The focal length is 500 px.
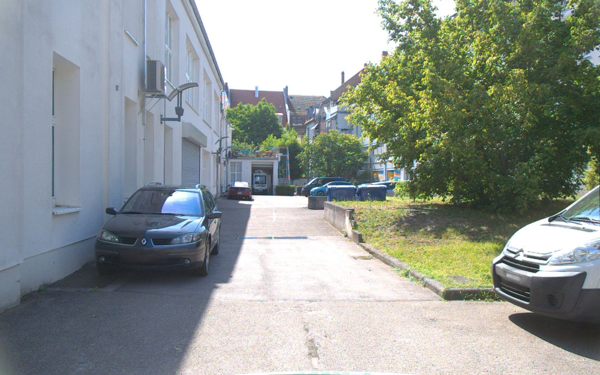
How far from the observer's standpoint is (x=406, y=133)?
1475cm

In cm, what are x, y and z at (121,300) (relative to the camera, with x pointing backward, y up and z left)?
(-649, -142, 236)

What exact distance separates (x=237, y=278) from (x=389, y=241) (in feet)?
17.9

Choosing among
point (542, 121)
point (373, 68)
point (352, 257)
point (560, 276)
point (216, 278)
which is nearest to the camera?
point (560, 276)

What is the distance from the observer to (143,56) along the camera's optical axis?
1300cm

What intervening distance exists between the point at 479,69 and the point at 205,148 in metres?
18.2

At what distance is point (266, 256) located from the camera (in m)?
10.9

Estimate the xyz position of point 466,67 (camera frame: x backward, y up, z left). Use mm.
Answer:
(-16316, 3593, -5208)

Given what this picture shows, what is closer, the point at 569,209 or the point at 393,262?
the point at 569,209

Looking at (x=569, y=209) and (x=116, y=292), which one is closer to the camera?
(x=569, y=209)

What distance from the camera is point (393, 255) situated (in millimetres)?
10441

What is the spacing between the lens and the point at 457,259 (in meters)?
9.43

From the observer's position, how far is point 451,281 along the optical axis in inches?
294

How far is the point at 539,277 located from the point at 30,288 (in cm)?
627

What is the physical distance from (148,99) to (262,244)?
4.88 m

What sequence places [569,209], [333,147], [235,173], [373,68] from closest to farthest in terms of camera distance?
1. [569,209]
2. [373,68]
3. [235,173]
4. [333,147]

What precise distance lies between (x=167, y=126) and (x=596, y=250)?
1530cm

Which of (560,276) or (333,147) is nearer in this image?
(560,276)

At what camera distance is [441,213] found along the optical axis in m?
14.0

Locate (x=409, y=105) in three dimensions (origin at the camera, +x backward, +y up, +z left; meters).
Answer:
(-16.69, 2.50, -3.47)

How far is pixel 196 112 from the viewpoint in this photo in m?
25.0

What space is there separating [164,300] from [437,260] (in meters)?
5.22

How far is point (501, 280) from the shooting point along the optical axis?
245 inches
